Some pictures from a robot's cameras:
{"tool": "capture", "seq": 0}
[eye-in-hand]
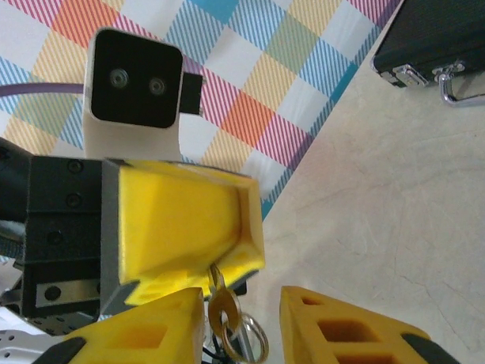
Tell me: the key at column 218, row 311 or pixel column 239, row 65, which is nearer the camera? the key at column 218, row 311
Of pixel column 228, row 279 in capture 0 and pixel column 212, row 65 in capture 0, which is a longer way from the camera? pixel column 212, row 65 in capture 0
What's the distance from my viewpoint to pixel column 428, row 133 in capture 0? 36.3 centimetres
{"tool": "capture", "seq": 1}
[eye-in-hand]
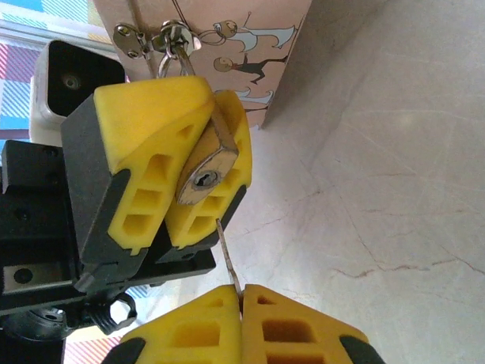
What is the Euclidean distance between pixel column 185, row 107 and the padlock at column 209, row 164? 2.0 centimetres
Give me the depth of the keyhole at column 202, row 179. 10.6 centimetres
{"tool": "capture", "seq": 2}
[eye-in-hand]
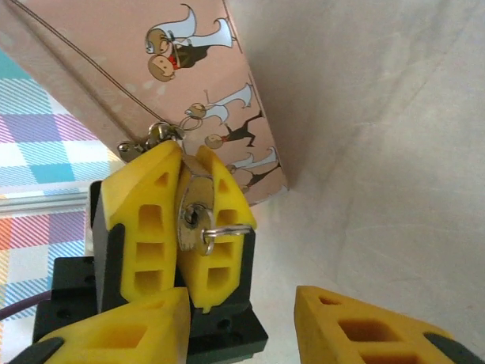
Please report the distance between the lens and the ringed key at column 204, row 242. 11.2 centimetres
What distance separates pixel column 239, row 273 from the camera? 13.1 centimetres
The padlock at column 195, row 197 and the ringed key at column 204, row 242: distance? 1.7 centimetres
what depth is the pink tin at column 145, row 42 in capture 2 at 12.8 centimetres
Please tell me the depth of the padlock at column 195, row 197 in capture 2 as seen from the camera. 11.1 centimetres
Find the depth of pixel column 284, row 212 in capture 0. 57.4 centimetres
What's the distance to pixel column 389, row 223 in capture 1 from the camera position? 14.2 centimetres
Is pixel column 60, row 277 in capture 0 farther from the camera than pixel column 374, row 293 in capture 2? nope
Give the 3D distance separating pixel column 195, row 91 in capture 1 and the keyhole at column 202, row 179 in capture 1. 2.9 centimetres
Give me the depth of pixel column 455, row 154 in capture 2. 13.4 centimetres
